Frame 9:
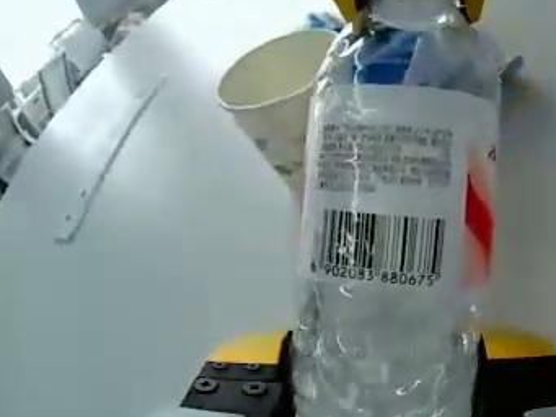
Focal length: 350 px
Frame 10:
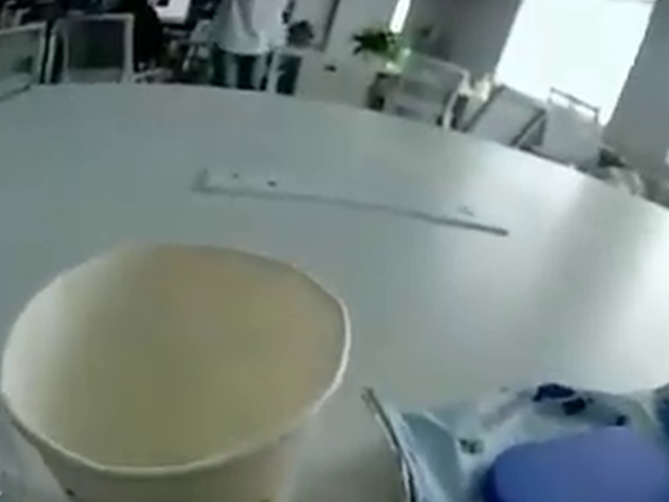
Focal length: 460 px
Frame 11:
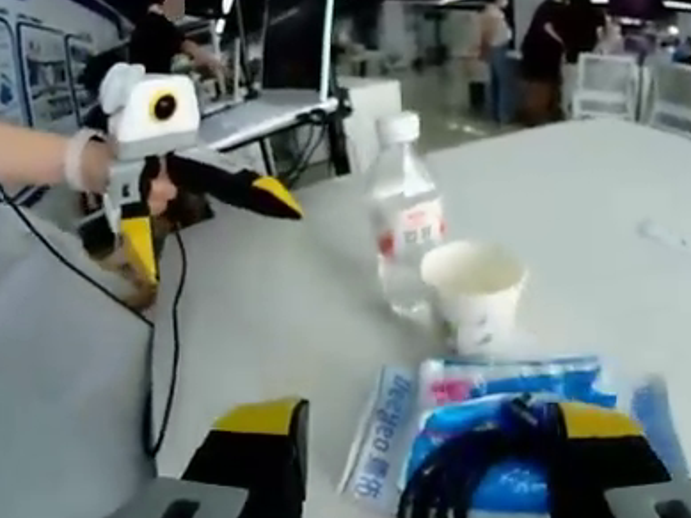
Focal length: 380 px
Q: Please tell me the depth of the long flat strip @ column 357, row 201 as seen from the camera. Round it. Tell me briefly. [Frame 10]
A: Close to 16 inches.
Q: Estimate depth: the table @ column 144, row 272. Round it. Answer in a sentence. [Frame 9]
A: It's 9 inches away.
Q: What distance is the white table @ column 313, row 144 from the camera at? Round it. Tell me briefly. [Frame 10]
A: 22 inches.
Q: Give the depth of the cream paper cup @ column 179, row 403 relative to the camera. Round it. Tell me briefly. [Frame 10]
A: 5 inches, roughly.
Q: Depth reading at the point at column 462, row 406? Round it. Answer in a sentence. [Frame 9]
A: The camera is 3 inches from the point at column 462, row 406.
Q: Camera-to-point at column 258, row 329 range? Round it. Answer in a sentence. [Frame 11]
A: I'd estimate 14 inches.
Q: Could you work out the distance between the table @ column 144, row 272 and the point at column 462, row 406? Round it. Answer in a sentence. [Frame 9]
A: It's about 9 inches.
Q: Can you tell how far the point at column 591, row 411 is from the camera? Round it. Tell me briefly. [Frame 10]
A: Close to 8 inches.
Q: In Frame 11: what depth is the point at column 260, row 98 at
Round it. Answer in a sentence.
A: It's roughly 30 inches from the lens.
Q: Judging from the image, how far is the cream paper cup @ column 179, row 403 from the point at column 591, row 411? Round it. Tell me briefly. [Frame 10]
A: Approximately 8 inches.
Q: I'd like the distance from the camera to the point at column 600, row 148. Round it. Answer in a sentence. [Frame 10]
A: That's 84 inches.
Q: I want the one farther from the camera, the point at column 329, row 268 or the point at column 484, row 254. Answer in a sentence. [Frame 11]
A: The point at column 329, row 268 is further away.
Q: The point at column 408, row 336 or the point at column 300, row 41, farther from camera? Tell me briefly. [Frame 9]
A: The point at column 300, row 41.
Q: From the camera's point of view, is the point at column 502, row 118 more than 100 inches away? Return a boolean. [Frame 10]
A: False
